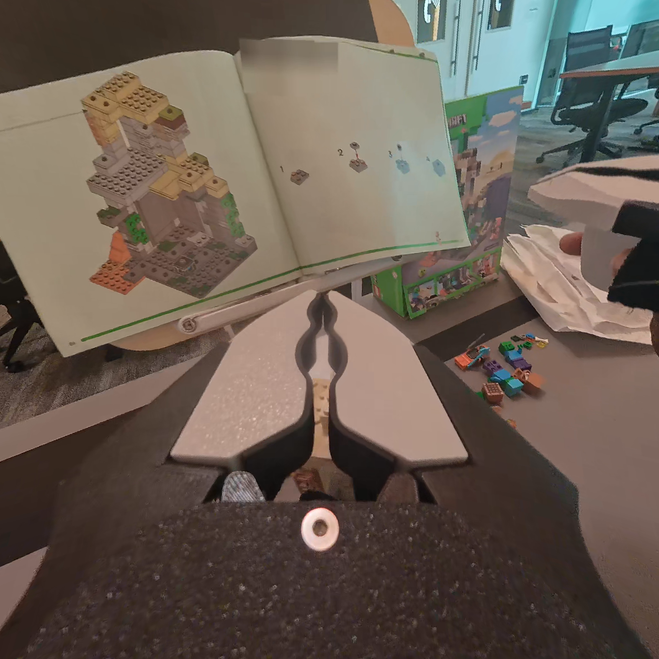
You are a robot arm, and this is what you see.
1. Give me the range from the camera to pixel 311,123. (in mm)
approx. 228 mm
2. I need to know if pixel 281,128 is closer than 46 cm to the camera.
yes
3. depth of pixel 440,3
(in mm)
approx. 3754 mm
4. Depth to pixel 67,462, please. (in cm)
approx. 36.7 cm
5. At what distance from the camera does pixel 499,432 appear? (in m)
approx. 0.071 m
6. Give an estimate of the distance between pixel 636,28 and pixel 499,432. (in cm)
approx. 647.9 cm
